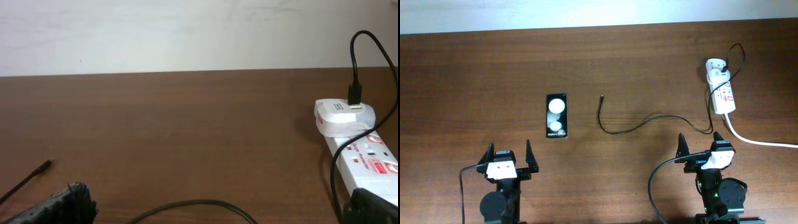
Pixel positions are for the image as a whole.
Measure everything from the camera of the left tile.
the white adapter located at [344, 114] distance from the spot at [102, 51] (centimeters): 52.7
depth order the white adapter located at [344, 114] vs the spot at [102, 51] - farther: spot at [102, 51]
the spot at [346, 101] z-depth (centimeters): 35.3
